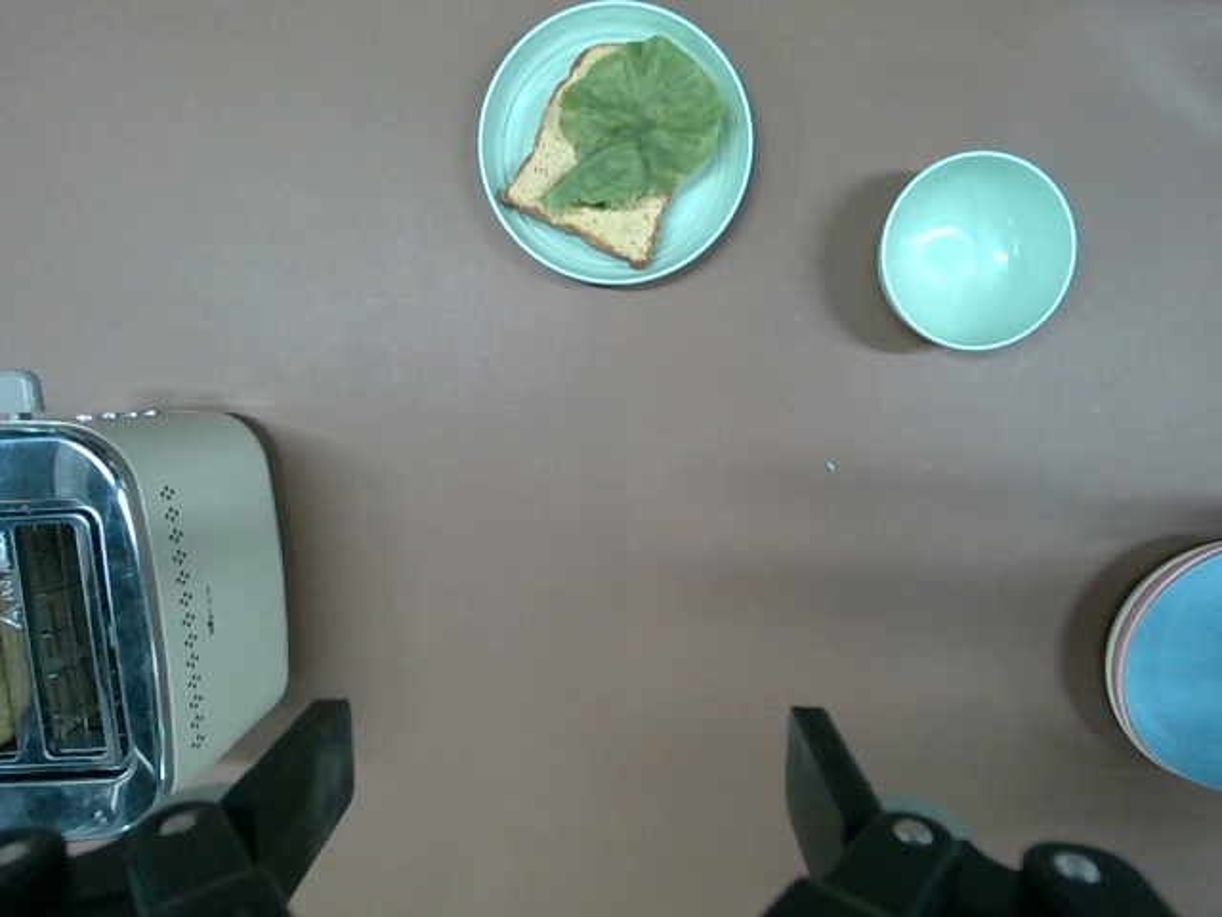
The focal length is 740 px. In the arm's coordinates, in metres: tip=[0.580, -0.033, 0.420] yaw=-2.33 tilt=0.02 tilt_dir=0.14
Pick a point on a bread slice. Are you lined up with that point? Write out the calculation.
Bread slice: at (625, 234)
Going straight down, the gripper lands at: (613, 504)
Error right in the image ~ 0.015 m
Error up in the image ~ 0.203 m
Image right, in the arm's axes = (cos(yaw), sin(yaw)) = (cos(-2.33), sin(-2.33)) = (-0.688, -0.725)
Image up, in the arm's axes = (-sin(yaw), cos(yaw)) = (0.725, -0.688)
Move = error right * image right + error up * image up = 0.015 * (-0.688, -0.725) + 0.203 * (0.725, -0.688) = (0.137, -0.151) m
New position = tip + move = (0.580, -0.033) + (0.137, -0.151) = (0.717, -0.184) m
Distance to move = sqrt(0.137**2 + (-0.151)**2) = 0.204 m
Lined up (within 0.02 m)? 0.204 >= 0.02, so no
